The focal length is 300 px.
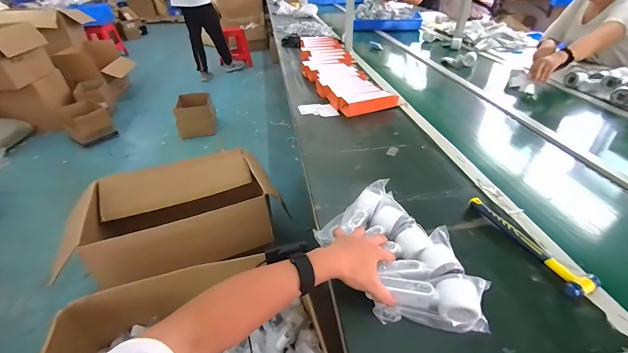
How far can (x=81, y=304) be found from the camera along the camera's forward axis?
843 mm

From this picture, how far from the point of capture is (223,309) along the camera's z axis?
37.1 cm

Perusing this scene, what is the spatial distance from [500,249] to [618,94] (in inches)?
37.95

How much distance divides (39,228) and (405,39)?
267.9 cm

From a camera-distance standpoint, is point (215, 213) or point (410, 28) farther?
point (410, 28)

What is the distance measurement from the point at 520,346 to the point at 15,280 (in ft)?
6.686

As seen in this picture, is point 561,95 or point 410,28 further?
point 410,28

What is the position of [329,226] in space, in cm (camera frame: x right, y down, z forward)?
(3.2, 10.4, 61.4)

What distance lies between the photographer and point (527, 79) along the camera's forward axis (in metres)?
1.186

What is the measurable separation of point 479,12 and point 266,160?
198.2 centimetres

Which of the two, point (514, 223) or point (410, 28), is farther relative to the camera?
point (410, 28)

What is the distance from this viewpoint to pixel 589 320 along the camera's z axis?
17.82 inches

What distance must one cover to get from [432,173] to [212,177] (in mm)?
1074

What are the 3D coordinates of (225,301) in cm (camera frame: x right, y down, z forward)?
(-11.1, 15.7, 37.4)

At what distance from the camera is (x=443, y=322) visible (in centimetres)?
44.3

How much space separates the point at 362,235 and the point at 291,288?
0.557 ft

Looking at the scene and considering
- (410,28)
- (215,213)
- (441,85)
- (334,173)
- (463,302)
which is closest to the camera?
(463,302)

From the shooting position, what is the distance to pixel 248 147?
2342 mm

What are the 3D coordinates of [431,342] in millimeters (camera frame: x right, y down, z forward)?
(208, 293, 525)

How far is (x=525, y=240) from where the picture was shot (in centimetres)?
55.9

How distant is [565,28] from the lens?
4.897 feet

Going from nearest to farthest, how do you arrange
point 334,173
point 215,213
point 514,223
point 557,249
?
point 557,249
point 514,223
point 334,173
point 215,213

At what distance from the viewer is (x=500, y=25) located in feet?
5.747
